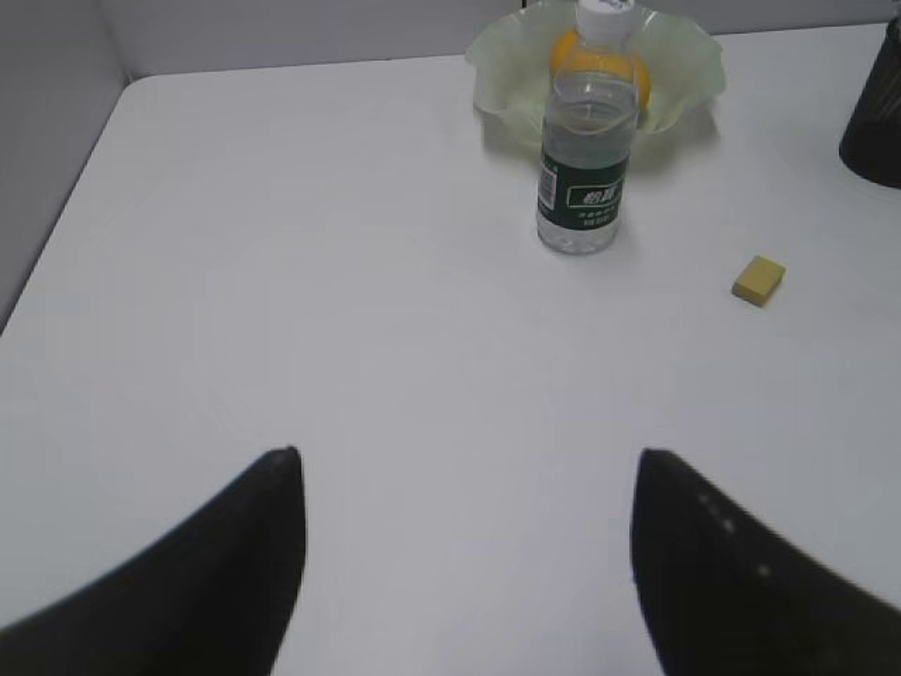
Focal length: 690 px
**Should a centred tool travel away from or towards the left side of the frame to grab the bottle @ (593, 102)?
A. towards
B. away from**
B. away from

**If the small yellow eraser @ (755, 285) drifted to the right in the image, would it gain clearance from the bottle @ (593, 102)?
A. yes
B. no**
A. yes

